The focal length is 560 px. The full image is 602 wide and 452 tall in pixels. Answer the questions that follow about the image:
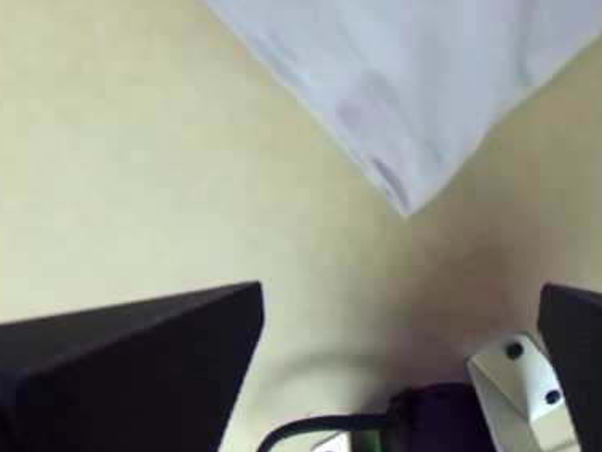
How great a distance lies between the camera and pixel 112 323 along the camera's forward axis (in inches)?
2.84

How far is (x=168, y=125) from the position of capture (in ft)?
0.601

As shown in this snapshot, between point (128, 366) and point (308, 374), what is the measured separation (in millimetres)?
171

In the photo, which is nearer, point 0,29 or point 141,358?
point 141,358

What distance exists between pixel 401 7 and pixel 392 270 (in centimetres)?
9.6

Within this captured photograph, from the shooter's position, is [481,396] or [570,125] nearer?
[570,125]

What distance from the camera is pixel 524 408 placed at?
0.767 feet

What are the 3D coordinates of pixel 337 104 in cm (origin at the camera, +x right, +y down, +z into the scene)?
(1.2, -4.0, 17.8)

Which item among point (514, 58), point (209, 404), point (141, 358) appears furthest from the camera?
point (514, 58)

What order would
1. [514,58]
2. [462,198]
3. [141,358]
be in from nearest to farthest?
[141,358], [514,58], [462,198]

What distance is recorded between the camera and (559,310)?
0.315 ft

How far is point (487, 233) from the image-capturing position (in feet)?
0.647

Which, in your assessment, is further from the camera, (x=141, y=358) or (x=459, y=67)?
(x=459, y=67)

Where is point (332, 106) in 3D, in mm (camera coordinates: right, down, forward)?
(10, -39, 178)

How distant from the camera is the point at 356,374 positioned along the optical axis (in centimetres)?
22.9

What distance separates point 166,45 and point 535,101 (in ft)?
0.415

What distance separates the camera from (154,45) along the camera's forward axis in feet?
0.561

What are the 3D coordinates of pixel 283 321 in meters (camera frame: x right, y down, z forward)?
(-0.008, 0.038, 0.218)

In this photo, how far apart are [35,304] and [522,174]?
206 millimetres

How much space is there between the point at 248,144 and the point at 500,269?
0.106 meters

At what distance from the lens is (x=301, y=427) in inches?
8.92

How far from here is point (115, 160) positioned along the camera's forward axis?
0.190 m

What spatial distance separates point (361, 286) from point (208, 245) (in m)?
0.059
